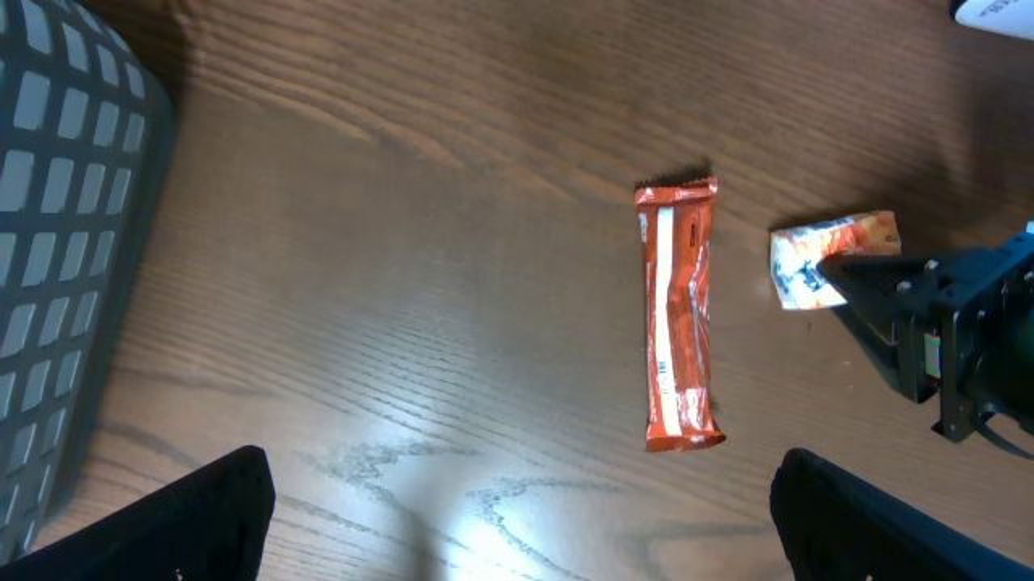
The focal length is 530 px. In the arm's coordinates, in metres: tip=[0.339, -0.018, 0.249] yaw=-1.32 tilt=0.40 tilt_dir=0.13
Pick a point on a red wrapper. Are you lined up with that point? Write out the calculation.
Red wrapper: pixel (676, 208)
Where the gripper would land: (499, 317)
Error right in the image ~ 0.115 m
Error up in the image ~ 0.073 m
Image right, in the arm's axes = (cos(yaw), sin(yaw)) = (cos(-1.32), sin(-1.32)) = (0.248, -0.969)
Image up, in the arm's axes = (-sin(yaw), cos(yaw)) = (0.969, 0.248)
Move = error right * image right + error up * image up = 0.115 * (0.248, -0.969) + 0.073 * (0.969, 0.248) = (0.099, -0.093) m
Goal = tip + move = (0.339, -0.018) + (0.099, -0.093) = (0.438, -0.111) m
Distance to move = sqrt(0.099**2 + (-0.093)**2) = 0.136 m
Lined up (within 0.02 m)? 0.136 >= 0.02, so no
